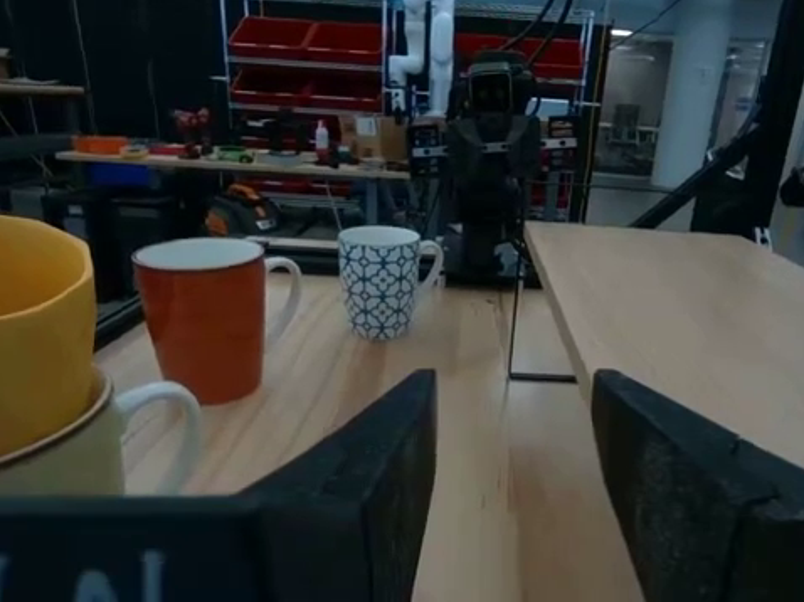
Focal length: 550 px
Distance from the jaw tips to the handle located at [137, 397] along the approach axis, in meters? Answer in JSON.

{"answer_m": 0.14}

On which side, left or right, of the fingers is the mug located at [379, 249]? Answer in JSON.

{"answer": "left"}

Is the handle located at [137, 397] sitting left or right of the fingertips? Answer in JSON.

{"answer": "left"}

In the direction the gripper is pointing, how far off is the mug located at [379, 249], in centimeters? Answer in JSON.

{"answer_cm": 43}

